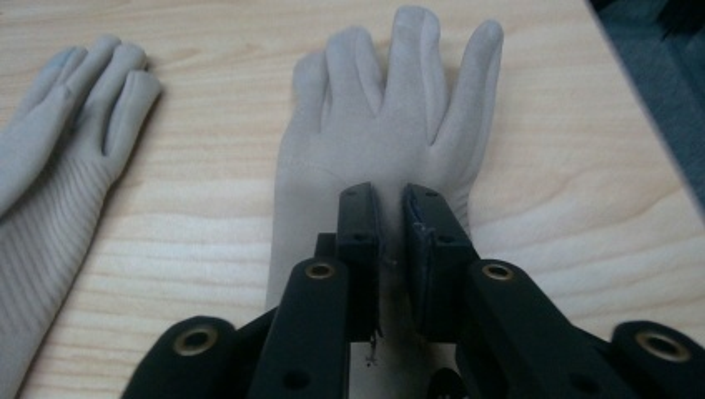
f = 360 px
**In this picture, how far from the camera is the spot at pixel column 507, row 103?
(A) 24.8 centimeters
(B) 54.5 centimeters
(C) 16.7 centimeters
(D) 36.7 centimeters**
C

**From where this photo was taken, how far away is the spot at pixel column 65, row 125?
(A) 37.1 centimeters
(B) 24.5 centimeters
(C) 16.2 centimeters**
C

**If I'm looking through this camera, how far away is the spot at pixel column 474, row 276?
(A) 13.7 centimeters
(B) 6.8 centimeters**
B

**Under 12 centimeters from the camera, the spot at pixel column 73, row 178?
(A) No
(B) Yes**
A

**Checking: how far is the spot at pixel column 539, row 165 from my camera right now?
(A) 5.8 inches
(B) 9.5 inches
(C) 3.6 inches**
A

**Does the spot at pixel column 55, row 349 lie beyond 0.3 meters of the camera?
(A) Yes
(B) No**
B

